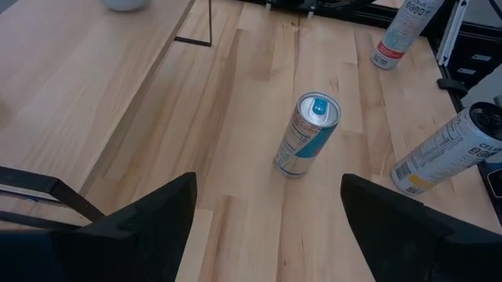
1. In gripper-forward terms, how far away is the teal can @ (x=306, y=135) from the tips? Answer in a sentence.
Moving straight along its axis, the tool tip reaches the level of the teal can @ (x=306, y=135) after 18.4 cm.
2. does the gripper need to shift left to line up with the teal can @ (x=306, y=135)
Reply YES or NO.
NO
